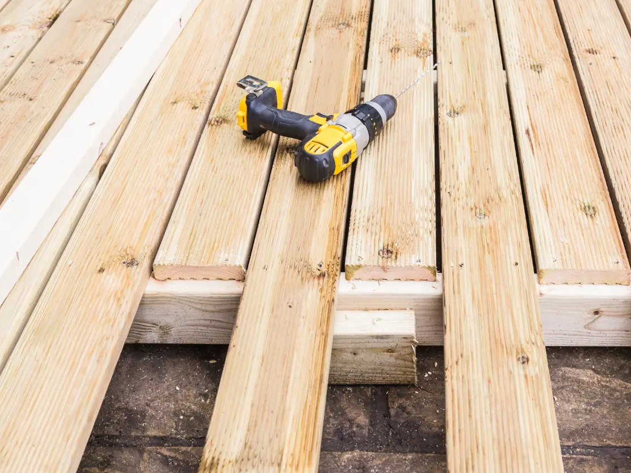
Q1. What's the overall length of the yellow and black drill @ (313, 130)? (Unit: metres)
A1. It's 0.22 meters long.

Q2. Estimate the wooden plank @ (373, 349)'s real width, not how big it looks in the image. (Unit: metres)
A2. It measures about 0.10 meters.

